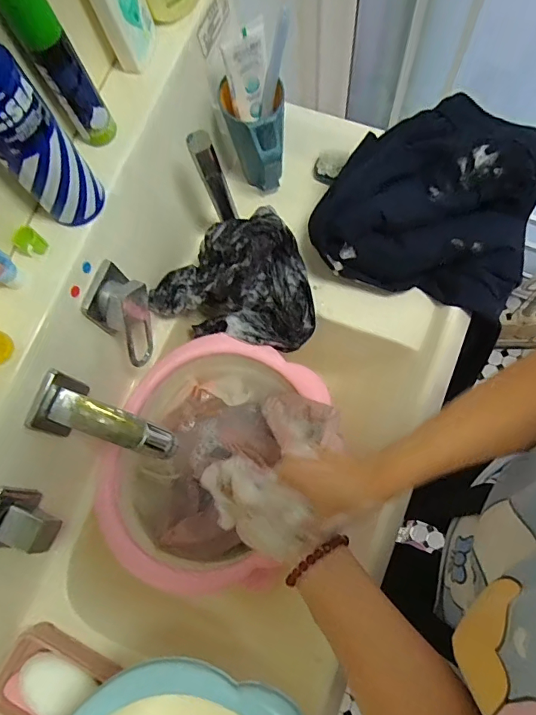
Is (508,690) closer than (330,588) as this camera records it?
Yes

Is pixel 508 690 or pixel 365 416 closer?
pixel 508 690

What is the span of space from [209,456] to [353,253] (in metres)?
0.31

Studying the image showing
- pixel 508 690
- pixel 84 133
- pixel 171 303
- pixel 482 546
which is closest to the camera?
pixel 508 690

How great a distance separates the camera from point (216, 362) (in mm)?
612

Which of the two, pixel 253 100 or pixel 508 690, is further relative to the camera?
pixel 253 100

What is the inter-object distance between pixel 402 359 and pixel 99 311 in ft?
1.17

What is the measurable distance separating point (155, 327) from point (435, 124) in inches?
16.25

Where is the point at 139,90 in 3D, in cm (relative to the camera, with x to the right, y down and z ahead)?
(-12.8, -26.4, 50.4)

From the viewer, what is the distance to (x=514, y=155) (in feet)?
1.61

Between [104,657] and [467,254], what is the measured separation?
614 mm

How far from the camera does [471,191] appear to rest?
0.51m

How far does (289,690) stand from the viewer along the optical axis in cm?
47.7

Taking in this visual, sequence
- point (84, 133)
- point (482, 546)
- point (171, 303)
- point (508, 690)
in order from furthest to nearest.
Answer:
point (171, 303) > point (84, 133) > point (482, 546) > point (508, 690)

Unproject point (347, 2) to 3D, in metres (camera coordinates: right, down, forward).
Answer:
(0.156, -0.657, 0.936)

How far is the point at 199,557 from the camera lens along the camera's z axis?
1.733ft

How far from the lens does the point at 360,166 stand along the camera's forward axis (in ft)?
1.75

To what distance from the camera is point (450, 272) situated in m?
0.52

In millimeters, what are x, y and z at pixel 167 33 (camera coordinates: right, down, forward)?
(-97, -315, 501)

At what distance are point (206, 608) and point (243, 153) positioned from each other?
58.6 cm

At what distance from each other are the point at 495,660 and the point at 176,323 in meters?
0.50

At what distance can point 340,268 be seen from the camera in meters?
0.53

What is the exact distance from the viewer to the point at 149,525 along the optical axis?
54.0 cm
